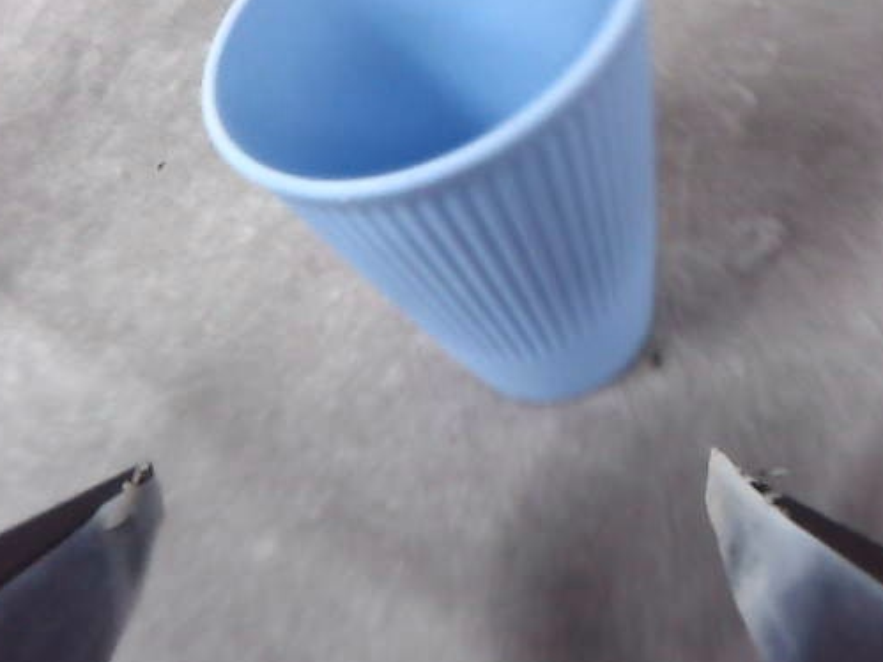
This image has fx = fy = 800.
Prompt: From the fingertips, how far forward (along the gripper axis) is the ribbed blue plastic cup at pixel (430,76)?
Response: Around 7.9 cm

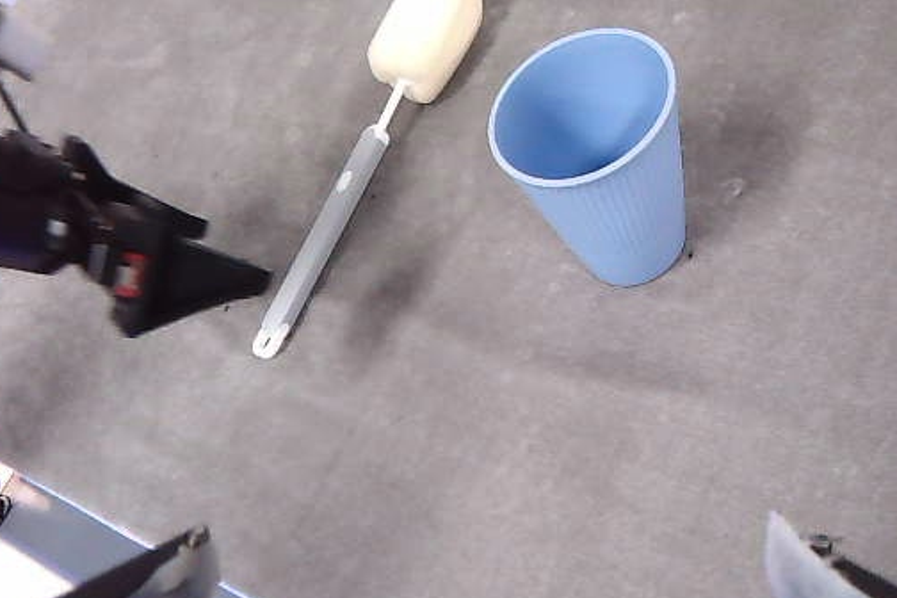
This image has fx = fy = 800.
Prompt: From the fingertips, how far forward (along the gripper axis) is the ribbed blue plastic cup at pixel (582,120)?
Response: Around 29.8 cm

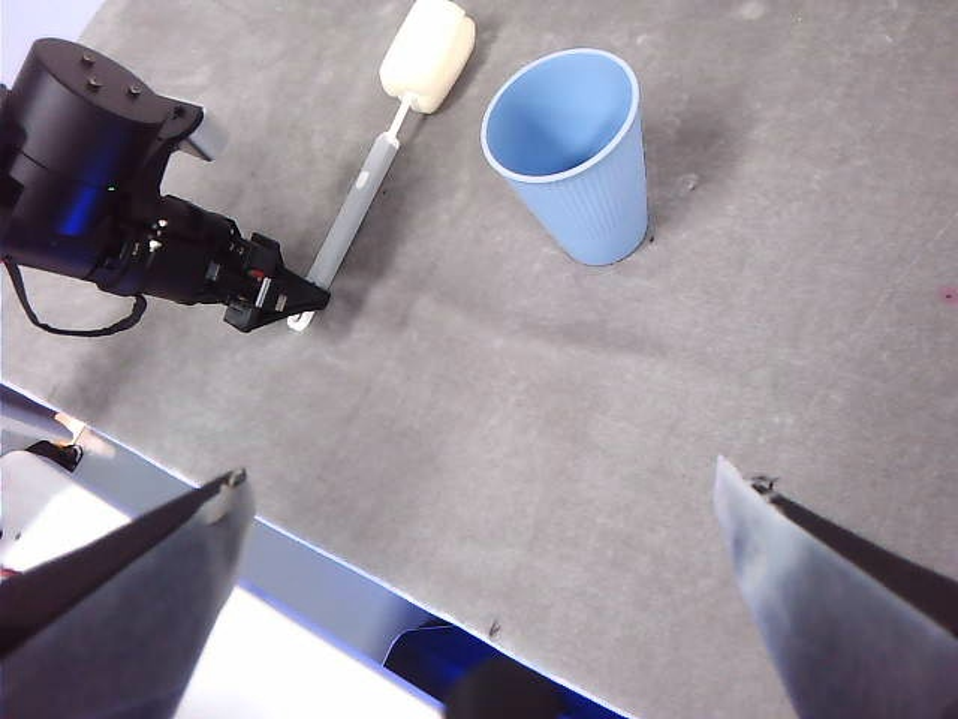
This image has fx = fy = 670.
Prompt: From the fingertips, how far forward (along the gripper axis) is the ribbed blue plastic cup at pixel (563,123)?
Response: Around 29.7 cm

